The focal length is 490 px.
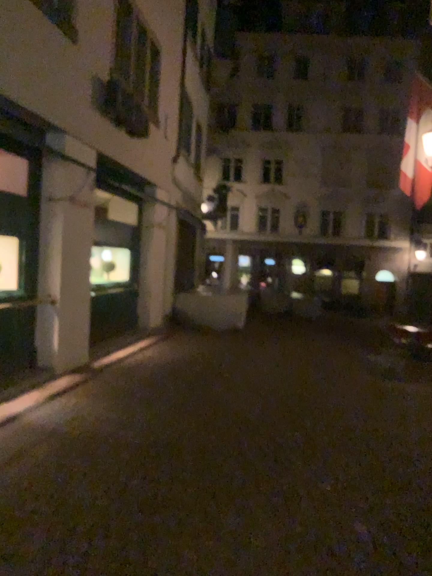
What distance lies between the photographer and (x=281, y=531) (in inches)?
119

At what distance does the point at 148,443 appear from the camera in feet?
14.0

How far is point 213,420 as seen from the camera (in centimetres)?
497

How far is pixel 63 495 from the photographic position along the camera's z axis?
3.26 m

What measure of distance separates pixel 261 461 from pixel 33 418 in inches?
85.6

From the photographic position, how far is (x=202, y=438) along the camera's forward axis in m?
4.47

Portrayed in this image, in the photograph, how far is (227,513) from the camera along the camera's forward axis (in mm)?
3180

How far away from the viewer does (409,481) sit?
3.93 meters

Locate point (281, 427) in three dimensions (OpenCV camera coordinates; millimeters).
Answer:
(663, 1463, 4879)

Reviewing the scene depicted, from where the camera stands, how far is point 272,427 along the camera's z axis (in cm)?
486

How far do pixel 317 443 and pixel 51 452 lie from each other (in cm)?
237

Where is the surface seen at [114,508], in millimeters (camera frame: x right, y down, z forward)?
(-647, 1462, 3135)

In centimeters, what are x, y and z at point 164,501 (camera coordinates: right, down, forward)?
(-34, 148, 327)

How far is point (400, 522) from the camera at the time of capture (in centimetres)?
325
